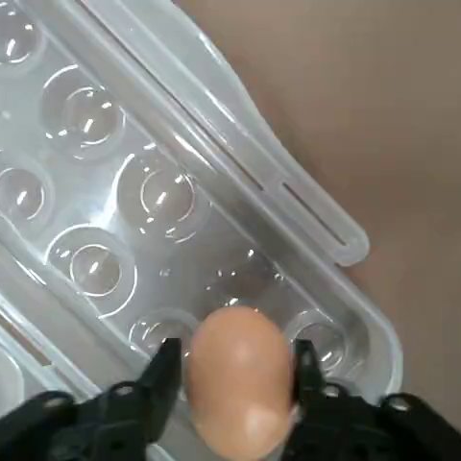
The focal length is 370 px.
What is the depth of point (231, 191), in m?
0.16
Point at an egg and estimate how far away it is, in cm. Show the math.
Pixel: (239, 367)
Edges: (186, 383), (291, 383)
Apparent span = 291 − 186 = 105 px
Real span ≈ 3.8 cm
Depth = focal length × real span / apparent span = 370 × 3.8 / 105 = 13.4 cm
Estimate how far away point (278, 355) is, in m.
0.13
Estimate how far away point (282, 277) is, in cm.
16.6
